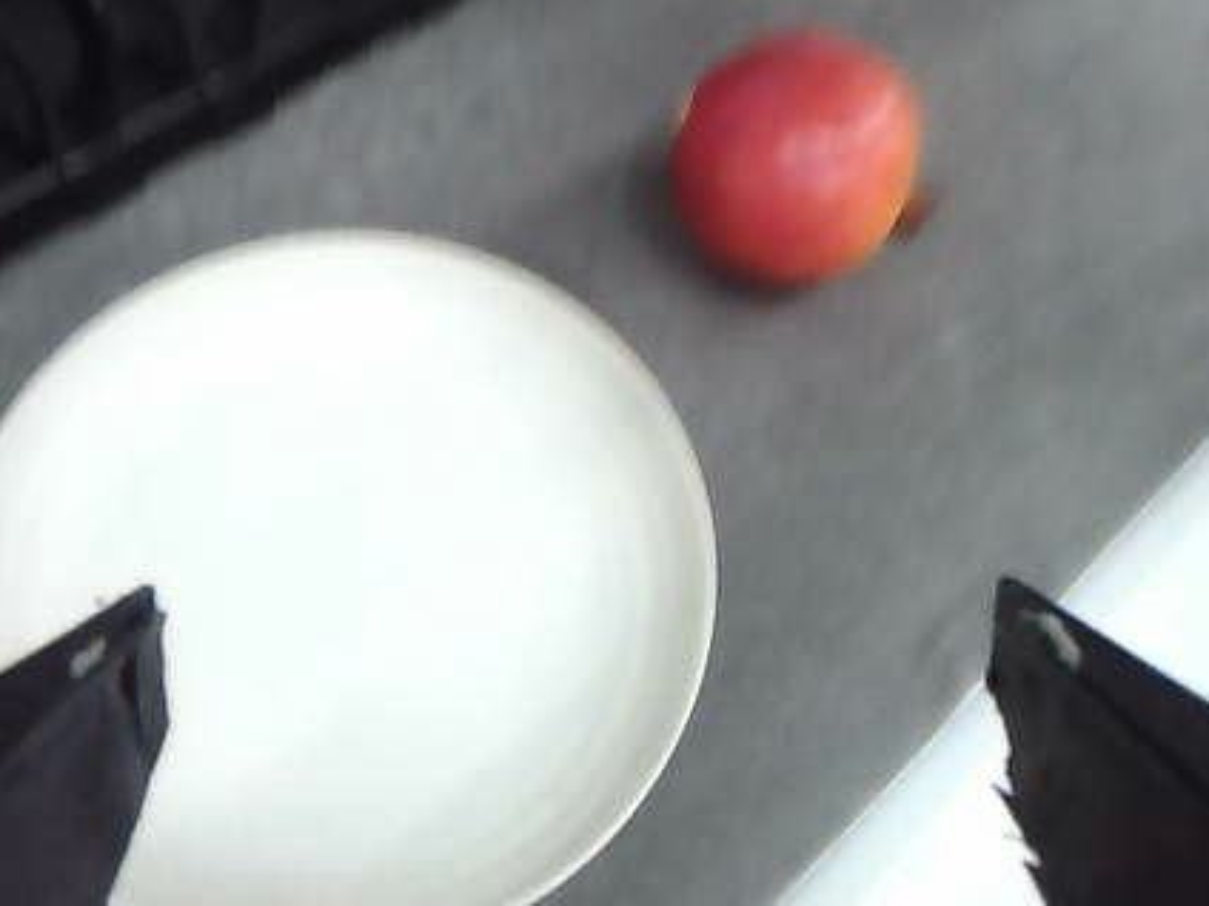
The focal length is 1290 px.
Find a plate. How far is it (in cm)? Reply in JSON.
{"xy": [409, 500], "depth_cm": 38.5}
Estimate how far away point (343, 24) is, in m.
0.465
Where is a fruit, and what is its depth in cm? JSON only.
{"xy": [794, 155], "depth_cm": 40.6}
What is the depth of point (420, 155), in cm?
46.4
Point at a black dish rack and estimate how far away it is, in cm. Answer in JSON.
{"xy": [192, 12], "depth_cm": 46.1}
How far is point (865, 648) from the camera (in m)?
0.388
